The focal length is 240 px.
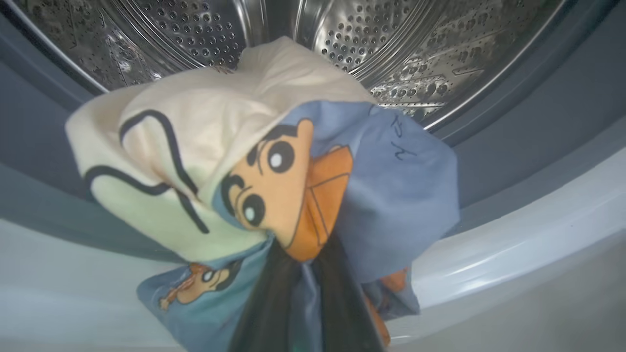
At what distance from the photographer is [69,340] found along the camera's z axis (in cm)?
15.8

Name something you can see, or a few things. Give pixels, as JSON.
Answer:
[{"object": "grey gasket", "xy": [513, 127]}, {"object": "steel drum", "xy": [195, 29]}, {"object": "bundled clothes", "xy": [391, 186]}]
